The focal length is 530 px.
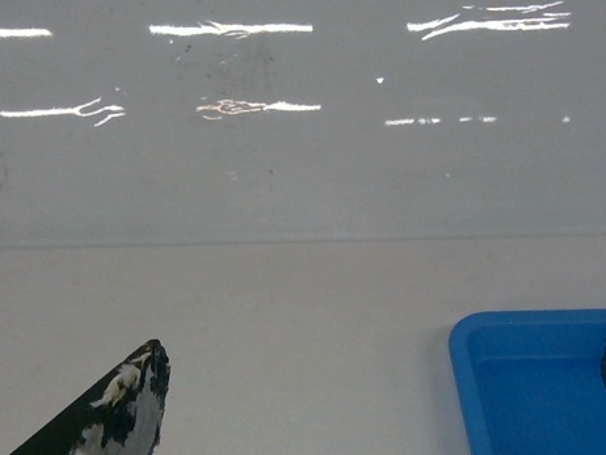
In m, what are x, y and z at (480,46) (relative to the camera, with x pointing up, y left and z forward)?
(0.175, -0.171, 0.498)

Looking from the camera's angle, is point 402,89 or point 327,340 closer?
point 327,340

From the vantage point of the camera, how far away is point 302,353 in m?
0.435

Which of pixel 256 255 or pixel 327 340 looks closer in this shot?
pixel 327 340

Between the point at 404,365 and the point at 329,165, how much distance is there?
0.730 feet

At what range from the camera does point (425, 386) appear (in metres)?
0.397

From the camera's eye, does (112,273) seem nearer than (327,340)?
No

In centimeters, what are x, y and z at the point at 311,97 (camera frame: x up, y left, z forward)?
(12.8, -0.9, 52.5)

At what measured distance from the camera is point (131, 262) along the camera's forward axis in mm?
546

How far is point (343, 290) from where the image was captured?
49.2 cm

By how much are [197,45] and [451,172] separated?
280 mm

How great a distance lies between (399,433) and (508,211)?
28.2cm

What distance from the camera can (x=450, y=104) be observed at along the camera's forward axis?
51.6 cm

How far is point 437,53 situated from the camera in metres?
0.502

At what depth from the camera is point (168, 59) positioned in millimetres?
522

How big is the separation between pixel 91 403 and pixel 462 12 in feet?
1.647

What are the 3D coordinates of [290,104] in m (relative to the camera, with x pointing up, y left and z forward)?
(0.122, 0.012, 0.528)

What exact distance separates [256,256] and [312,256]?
57 mm

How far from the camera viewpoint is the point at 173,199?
565mm

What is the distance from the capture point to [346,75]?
515 millimetres

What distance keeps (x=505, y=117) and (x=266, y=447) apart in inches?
14.92
